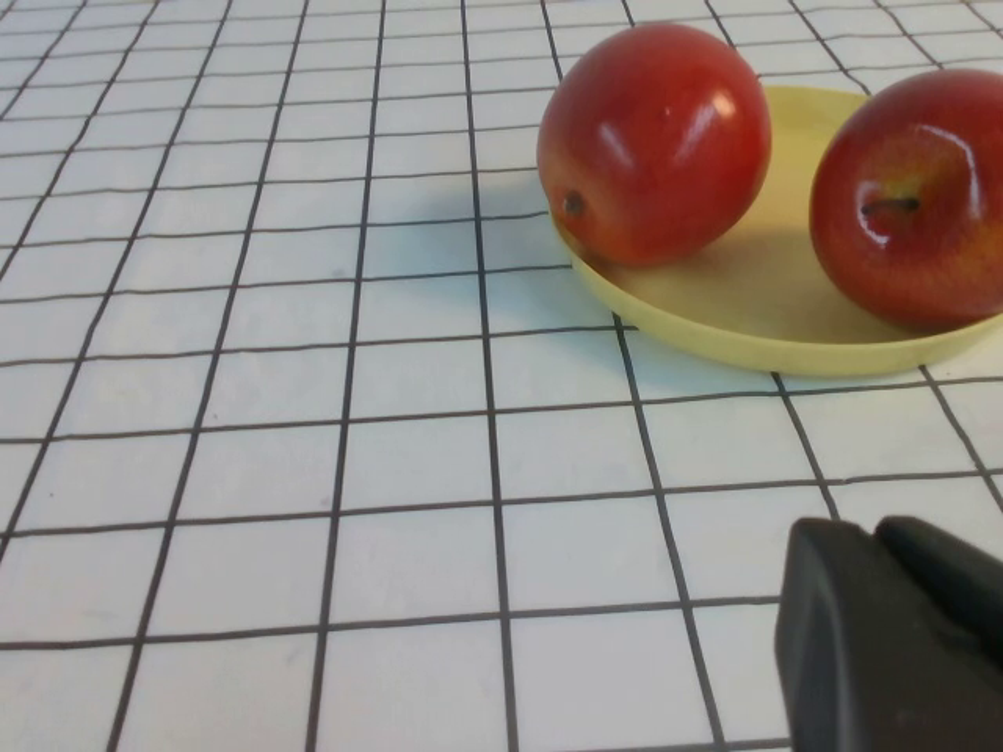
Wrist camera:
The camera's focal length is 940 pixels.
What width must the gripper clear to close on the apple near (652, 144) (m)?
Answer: 0.081 m
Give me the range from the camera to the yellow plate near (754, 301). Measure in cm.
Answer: 34.2 cm
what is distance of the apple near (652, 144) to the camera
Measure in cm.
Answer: 30.9 cm
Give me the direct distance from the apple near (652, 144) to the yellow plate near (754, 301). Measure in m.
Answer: 0.072 m
